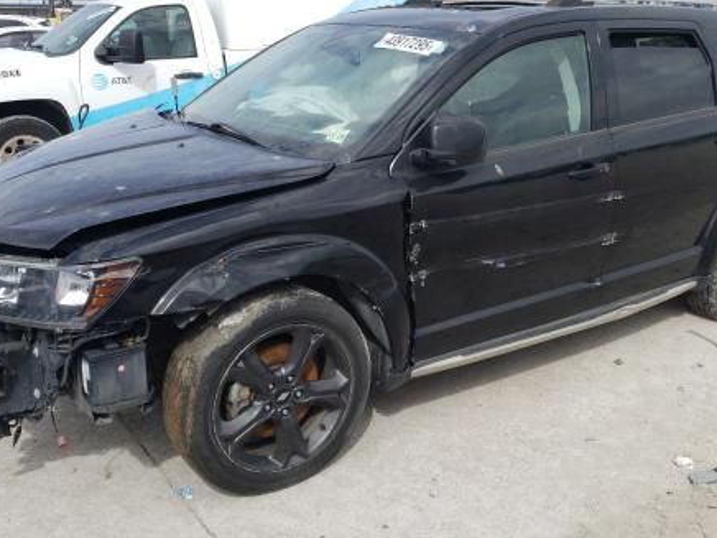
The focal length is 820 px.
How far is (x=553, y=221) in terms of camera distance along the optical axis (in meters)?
3.68

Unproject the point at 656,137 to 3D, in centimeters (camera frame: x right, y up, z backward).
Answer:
(149, 66, -402)

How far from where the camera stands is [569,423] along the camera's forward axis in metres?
3.75

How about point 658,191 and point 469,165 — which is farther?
point 658,191

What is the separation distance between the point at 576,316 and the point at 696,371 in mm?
834

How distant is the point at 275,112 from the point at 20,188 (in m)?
1.14

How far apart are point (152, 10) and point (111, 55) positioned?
2.34ft

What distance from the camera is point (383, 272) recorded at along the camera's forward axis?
10.6 feet

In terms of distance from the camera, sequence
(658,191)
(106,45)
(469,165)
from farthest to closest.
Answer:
(106,45), (658,191), (469,165)

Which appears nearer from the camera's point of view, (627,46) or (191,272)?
(191,272)

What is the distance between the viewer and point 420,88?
3372 mm

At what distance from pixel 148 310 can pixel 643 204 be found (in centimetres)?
249

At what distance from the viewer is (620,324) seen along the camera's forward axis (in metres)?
4.88

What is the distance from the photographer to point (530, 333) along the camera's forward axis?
3.82 metres

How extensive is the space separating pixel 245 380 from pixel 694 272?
2.81 m

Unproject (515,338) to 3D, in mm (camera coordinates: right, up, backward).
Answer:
(727, -319, -3776)

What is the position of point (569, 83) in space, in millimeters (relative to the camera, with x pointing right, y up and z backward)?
(992, 872, -3792)

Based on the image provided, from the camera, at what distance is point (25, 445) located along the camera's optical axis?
359cm

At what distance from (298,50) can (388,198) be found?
135 centimetres

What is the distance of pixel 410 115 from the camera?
331 cm

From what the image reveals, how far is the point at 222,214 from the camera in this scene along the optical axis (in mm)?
2929

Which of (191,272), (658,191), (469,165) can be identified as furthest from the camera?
(658,191)

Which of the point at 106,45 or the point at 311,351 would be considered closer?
the point at 311,351
